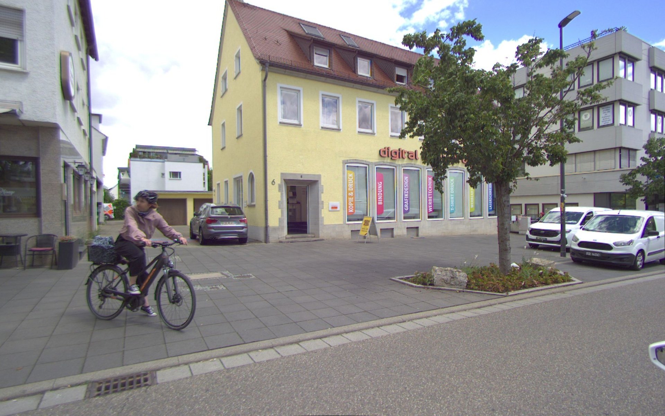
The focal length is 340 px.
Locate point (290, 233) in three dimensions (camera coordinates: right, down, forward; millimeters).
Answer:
(-2006, 1003, 15307)

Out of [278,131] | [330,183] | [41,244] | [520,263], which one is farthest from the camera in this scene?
[330,183]

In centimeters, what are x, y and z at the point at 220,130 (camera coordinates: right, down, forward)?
(-712, -478, 2119)

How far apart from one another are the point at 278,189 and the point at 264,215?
4.22 ft

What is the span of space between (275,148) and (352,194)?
4394mm

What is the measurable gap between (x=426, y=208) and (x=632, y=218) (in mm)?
9438

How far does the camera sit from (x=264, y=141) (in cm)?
1443

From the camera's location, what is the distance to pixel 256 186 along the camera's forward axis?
14905mm

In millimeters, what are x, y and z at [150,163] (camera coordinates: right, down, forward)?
(-25236, -6172, 46738)

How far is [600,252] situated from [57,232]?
1459 cm

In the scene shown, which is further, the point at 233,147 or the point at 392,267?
the point at 233,147

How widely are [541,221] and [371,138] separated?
8458 millimetres

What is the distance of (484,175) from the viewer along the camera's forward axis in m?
7.55

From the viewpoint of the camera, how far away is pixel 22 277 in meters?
6.47

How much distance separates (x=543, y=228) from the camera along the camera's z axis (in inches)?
548

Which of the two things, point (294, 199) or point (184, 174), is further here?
point (184, 174)

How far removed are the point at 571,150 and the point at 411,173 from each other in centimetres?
2015

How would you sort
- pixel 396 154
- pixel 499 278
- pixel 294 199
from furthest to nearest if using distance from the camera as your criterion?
pixel 294 199, pixel 396 154, pixel 499 278

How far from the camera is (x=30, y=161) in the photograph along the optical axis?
8.27 m

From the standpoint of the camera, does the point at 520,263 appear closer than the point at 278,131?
Yes

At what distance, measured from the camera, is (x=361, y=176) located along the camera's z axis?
17123mm

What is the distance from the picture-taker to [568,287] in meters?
7.13

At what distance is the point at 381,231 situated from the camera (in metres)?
17.8
